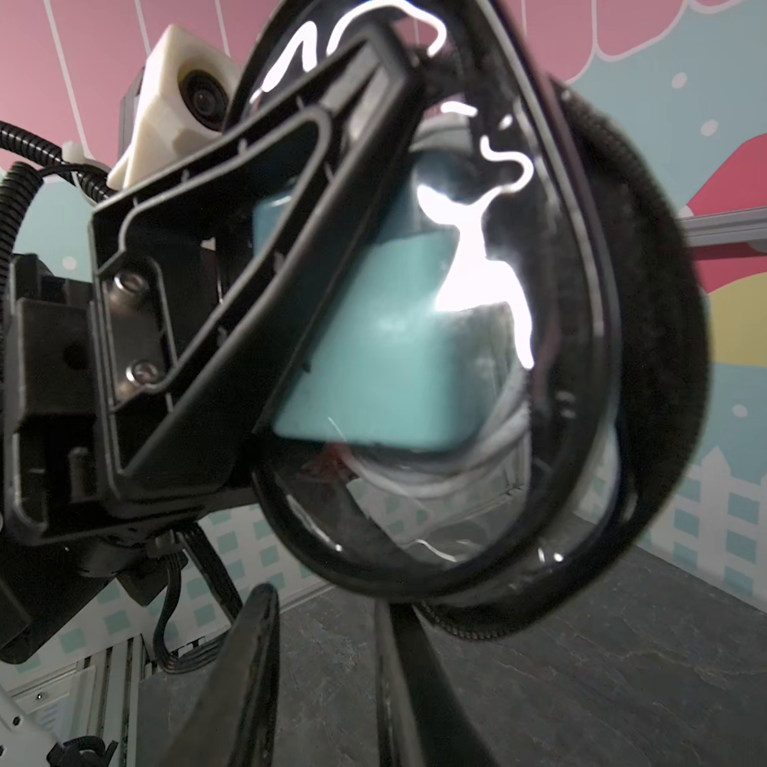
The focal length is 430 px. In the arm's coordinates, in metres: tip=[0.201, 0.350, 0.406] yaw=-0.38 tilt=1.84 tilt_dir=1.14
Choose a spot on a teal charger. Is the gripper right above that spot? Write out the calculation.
Teal charger: at (382, 359)
Where the gripper would land: (323, 616)
Offset right in the picture ≈ 0.020 m
Offset up in the picture ≈ -0.013 m, ignoring height (the point only appears above the landing spot because of the viewpoint)
Picture right, in the arm's axes = (cos(yaw), sin(yaw)) = (cos(-0.38), sin(-0.38)) = (0.929, -0.371)
Picture up, in the arm's axes = (-sin(yaw), cos(yaw)) = (0.371, 0.929)
Move = offset right × picture right + offset up × picture up = 0.020 × (0.929, -0.371) + (-0.013) × (0.371, 0.929) = (0.014, -0.019) m
New position = tip + move = (0.201, 0.350) + (0.014, -0.019) = (0.215, 0.331) m
Length of the move = √(0.014² + (-0.019)²) = 0.024 m
Lined up (within 0.02 m)? 0.024 ≥ 0.02, so no
